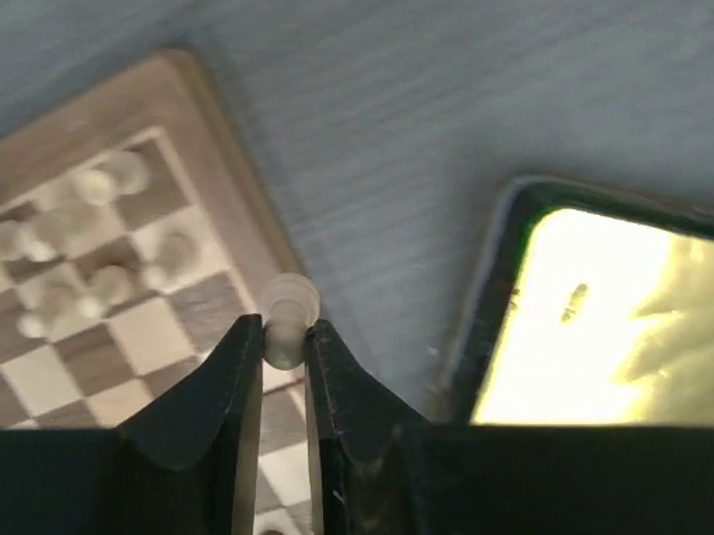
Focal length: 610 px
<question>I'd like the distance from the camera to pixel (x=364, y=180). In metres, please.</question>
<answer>0.257 m.</answer>
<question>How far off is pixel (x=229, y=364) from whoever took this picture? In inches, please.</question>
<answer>4.2 in.</answer>
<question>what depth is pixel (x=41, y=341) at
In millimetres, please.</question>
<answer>260 mm.</answer>
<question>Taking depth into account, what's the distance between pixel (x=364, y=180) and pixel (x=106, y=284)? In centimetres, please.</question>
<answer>11.7 cm.</answer>
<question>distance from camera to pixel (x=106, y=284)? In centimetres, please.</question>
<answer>24.6 cm.</answer>
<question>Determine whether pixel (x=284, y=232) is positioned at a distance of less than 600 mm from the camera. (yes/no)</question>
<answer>Yes.</answer>
